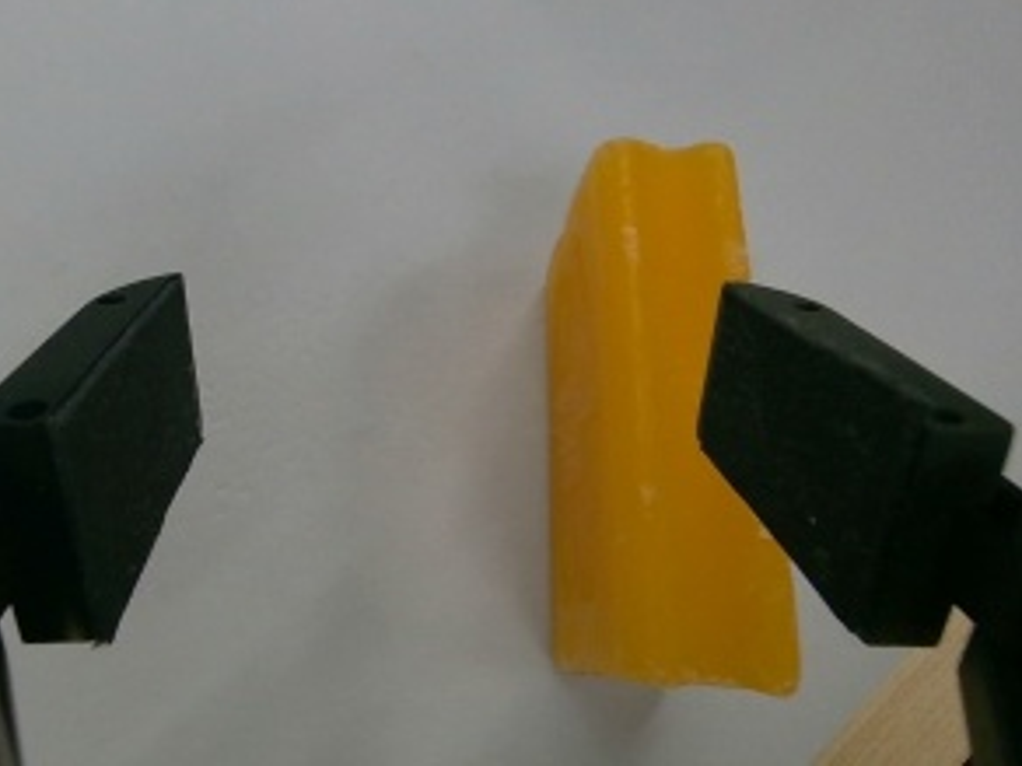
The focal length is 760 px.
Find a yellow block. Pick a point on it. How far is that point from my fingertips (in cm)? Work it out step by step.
Where the fingertips would meet: at (432, 313), depth ~ 10.8 cm
Yellow block: at (673, 603), depth ~ 12.8 cm
Ahead = object depth - fingertip depth = 12.8 - 10.8 = 2.0 cm
Right of the fingertips ~ 4.2 cm
Down from the fingertips ~ 4.8 cm
Straight-line distance = sqrt(ahead**2 + right**2 + down**2) = sqrt(2.0**2 + 4.2**2 + 4.8**2) = 6.7 cm
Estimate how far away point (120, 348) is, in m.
0.09
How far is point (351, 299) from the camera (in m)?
0.22
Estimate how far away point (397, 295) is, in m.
0.22
